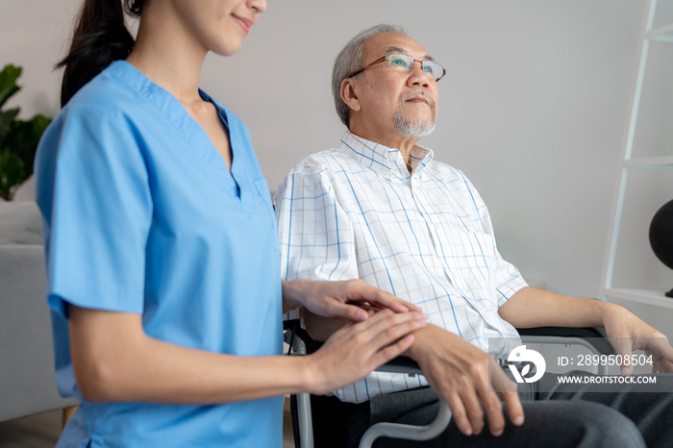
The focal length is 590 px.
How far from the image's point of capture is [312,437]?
1.08 m

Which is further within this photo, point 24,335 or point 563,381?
point 24,335

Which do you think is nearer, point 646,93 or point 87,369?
point 87,369

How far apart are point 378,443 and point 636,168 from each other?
1667 millimetres

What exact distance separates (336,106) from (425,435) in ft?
3.72

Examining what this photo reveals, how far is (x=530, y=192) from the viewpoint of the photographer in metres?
2.44

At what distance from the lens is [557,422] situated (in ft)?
2.58

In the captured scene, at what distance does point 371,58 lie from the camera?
5.40ft

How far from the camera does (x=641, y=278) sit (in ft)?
7.20

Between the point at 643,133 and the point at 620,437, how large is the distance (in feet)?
5.77

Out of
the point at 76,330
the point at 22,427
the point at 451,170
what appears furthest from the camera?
the point at 22,427

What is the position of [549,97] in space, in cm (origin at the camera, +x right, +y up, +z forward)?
(86, 51, 238)

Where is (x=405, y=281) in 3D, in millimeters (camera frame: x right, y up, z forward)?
(142, -118, 1225)

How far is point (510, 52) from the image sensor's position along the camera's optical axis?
2.45 metres

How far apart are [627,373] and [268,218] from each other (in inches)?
30.7

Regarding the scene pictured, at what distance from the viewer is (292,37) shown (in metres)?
2.98

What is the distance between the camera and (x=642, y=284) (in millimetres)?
2195

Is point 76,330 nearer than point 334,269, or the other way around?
point 76,330

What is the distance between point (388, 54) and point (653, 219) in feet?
3.29

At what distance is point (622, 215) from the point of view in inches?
87.4

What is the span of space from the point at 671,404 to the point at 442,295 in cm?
45

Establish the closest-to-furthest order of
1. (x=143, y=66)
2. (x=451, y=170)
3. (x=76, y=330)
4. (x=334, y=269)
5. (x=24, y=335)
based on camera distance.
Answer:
1. (x=76, y=330)
2. (x=143, y=66)
3. (x=334, y=269)
4. (x=451, y=170)
5. (x=24, y=335)

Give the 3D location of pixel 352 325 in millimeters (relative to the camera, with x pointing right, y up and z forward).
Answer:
(23, -145, 843)
